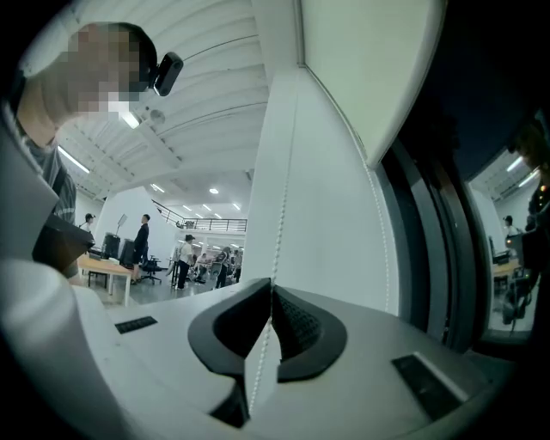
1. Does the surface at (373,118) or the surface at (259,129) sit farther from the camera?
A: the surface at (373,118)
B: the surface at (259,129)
B: the surface at (259,129)
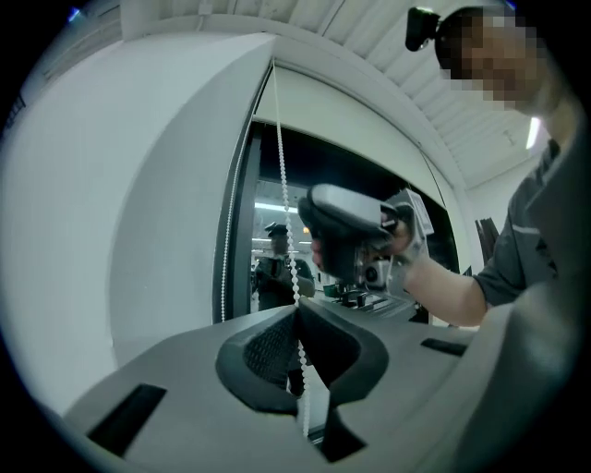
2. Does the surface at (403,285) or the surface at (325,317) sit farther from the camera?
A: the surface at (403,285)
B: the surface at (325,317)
A: the surface at (403,285)
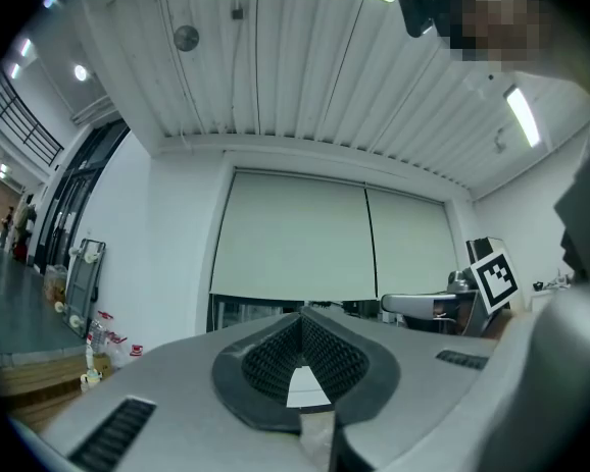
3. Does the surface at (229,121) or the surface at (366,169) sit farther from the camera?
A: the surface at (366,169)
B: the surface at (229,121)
A: the surface at (366,169)
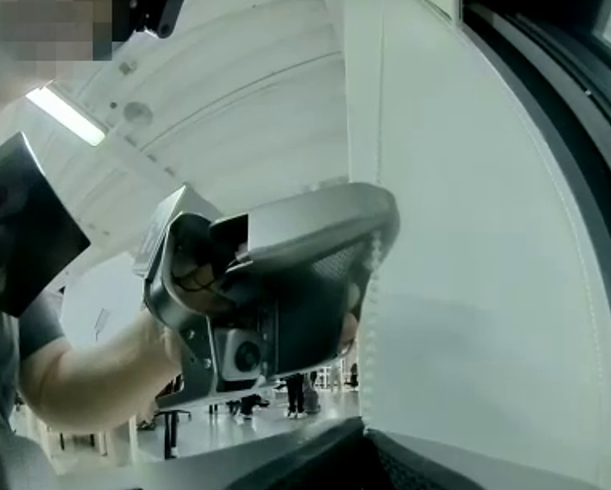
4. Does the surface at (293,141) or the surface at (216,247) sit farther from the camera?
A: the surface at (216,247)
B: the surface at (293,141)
B: the surface at (293,141)
